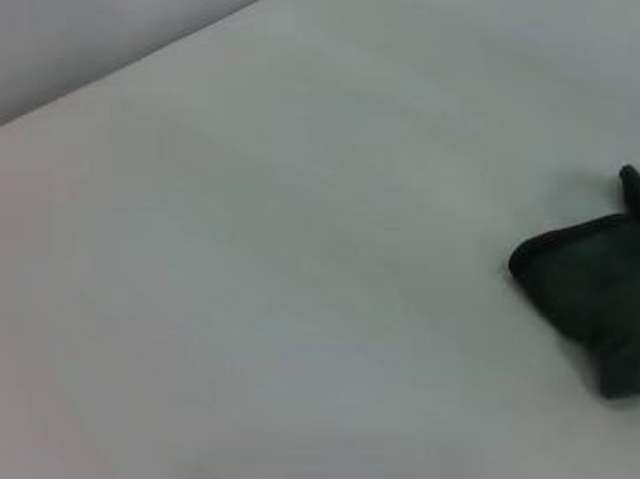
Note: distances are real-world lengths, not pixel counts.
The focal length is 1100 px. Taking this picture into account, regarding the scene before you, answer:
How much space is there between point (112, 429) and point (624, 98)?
0.389 meters

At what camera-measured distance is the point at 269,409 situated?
41.1cm

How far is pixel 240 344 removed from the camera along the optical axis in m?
0.432

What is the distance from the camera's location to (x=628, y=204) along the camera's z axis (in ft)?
1.800

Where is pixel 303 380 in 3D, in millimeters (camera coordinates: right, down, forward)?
(-6, 55, 426)

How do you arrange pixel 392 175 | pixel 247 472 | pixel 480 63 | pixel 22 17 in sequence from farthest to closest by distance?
pixel 480 63
pixel 392 175
pixel 22 17
pixel 247 472

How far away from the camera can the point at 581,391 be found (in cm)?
45.3

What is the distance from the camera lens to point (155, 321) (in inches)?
17.04

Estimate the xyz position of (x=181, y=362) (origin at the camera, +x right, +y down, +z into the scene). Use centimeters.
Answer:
(-5.2, 4.7, 42.0)

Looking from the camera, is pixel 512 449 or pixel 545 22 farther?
pixel 545 22

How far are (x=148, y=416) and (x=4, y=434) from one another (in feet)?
0.159

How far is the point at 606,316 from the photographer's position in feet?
1.539

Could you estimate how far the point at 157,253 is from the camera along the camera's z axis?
1.514ft

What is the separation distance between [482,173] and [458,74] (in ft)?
0.299

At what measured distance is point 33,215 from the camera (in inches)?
18.18

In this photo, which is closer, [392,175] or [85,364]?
[85,364]

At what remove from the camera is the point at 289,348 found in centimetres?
43.7

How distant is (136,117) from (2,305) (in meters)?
0.135

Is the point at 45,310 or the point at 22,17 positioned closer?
the point at 45,310

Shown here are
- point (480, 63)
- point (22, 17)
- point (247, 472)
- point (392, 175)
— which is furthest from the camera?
point (480, 63)

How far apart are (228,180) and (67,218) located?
7.7 cm

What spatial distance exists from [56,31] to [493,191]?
220mm

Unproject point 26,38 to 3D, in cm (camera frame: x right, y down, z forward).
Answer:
(-12.7, -8.8, 48.9)
